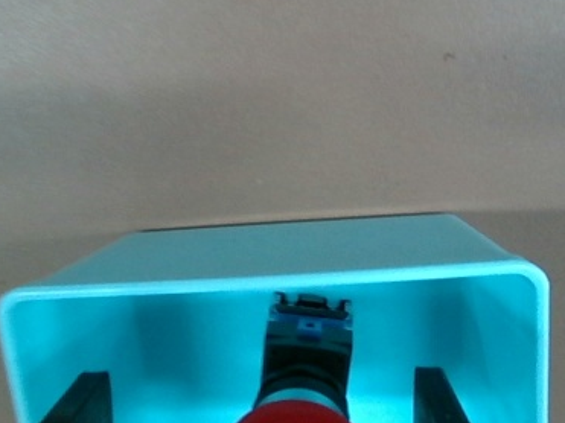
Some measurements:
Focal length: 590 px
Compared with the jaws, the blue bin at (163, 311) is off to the left.
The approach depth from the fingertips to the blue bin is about 0.067m.
